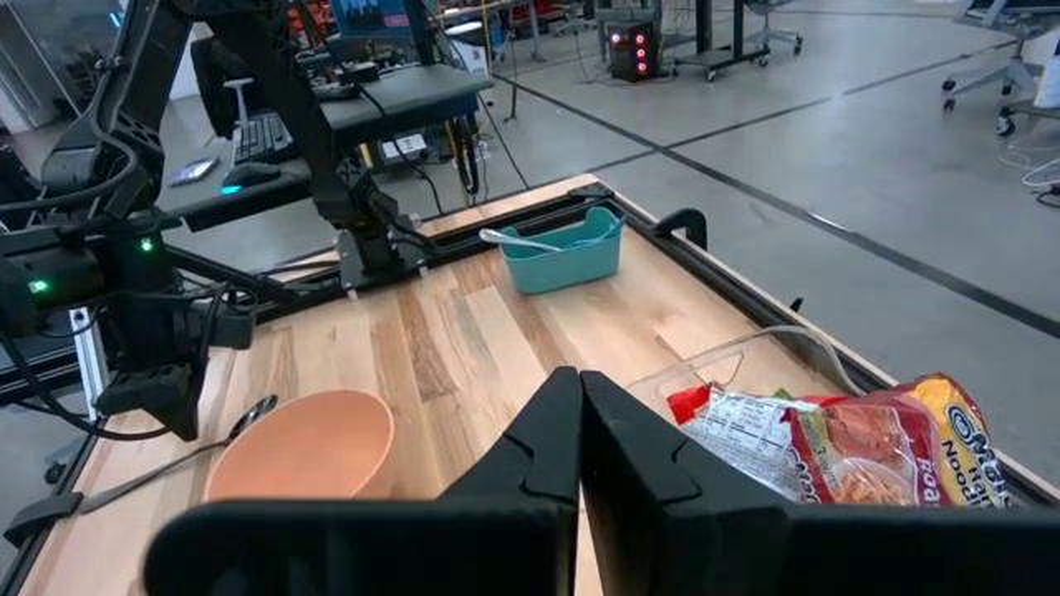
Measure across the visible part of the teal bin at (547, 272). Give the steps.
Actual size ≈ 14.5 cm
Edge pixels: (512, 274), (620, 234)
Size in the image = √((620 - 512)² + (274 - 234)²) = 115 px
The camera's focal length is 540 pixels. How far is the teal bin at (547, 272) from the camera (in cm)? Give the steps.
Depth = focal length × actual size / size in the image = 540 × 14.5 / 115 = 68.1 cm
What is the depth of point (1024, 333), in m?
1.662
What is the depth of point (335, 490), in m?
0.471
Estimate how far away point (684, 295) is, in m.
0.640
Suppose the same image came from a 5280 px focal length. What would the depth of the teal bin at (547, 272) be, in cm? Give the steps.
Depth = focal length × actual size / size in the image = 5280 × 14.5 / 115 = 665.7 cm
